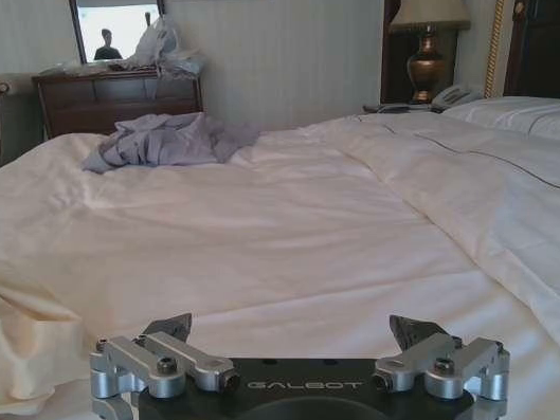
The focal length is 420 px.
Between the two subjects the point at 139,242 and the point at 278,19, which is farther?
the point at 278,19

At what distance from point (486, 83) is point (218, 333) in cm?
229.4

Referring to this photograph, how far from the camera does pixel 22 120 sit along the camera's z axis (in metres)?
3.031

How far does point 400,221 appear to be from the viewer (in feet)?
2.290

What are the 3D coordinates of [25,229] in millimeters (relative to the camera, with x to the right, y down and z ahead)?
(-451, 34, 724)

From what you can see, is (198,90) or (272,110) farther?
(272,110)

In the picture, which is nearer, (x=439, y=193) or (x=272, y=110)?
(x=439, y=193)

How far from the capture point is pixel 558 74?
5.735ft

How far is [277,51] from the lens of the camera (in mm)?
3520

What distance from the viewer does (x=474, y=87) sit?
89.37 inches

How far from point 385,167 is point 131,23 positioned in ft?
10.007

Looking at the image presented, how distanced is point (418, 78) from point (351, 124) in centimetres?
119.9

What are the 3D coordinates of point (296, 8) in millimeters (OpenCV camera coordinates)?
(137, -1630, 3437)

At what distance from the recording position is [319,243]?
0.618 metres

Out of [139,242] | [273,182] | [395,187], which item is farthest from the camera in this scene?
[273,182]

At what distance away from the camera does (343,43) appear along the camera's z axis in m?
3.571

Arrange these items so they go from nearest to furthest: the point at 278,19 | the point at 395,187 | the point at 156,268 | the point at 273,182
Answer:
1. the point at 156,268
2. the point at 395,187
3. the point at 273,182
4. the point at 278,19

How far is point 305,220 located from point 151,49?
107.24 inches

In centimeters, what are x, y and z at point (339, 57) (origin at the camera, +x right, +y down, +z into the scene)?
(50.3, -129.4, 360.1)

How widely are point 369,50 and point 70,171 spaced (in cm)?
308.5

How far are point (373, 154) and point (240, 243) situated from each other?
1.715ft

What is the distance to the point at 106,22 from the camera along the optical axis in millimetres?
3250

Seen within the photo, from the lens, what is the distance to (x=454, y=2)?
2226 mm
